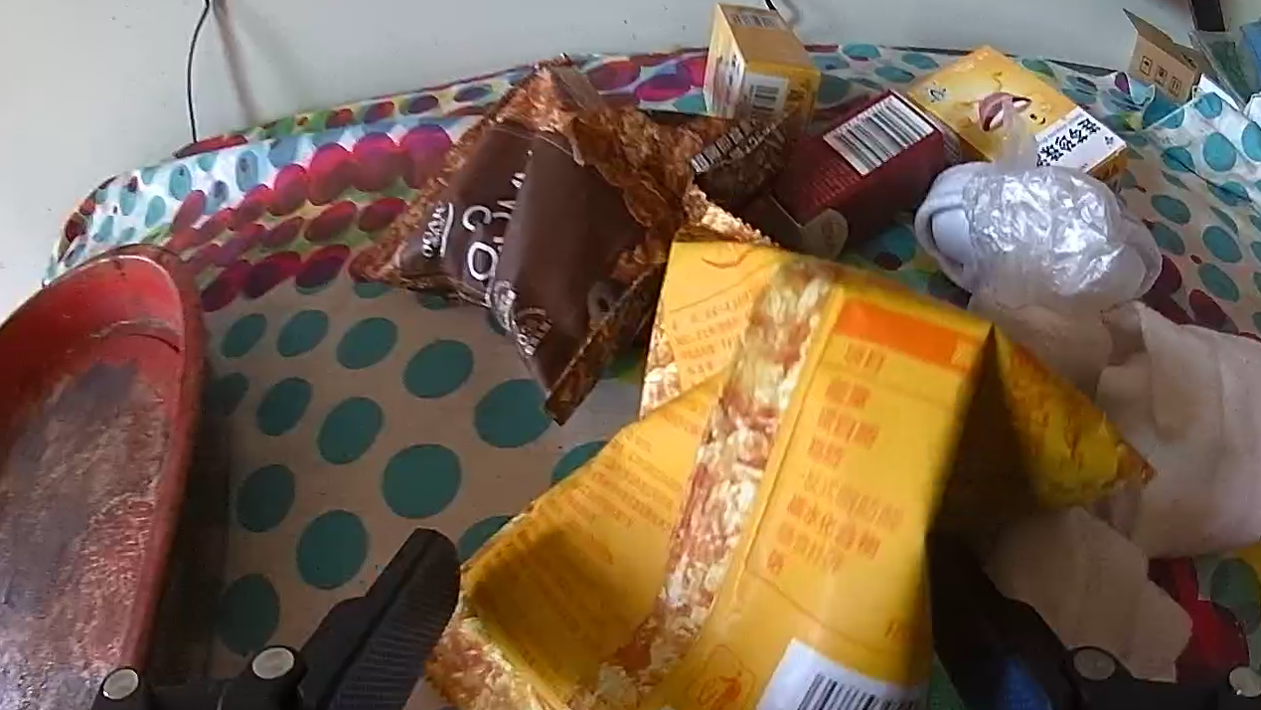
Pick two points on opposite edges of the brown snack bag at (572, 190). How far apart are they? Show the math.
Actual size: about 6.5 cm
Edge pixels: (488, 307), (631, 110)
Size in pixels = sqrt((631 - 488)^2 + (307 - 110)^2) = 243 px
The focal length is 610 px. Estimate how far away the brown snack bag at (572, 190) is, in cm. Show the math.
Distance from the camera = focal length * actual size / size in pixels = 610 * 6.5 / 243 = 16.3 cm
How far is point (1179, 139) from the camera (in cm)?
24.9
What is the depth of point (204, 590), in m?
0.127
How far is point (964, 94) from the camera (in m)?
0.218
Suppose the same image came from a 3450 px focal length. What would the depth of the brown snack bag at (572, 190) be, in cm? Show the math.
Distance from the camera = focal length * actual size / size in pixels = 3450 * 6.5 / 243 = 92.3 cm
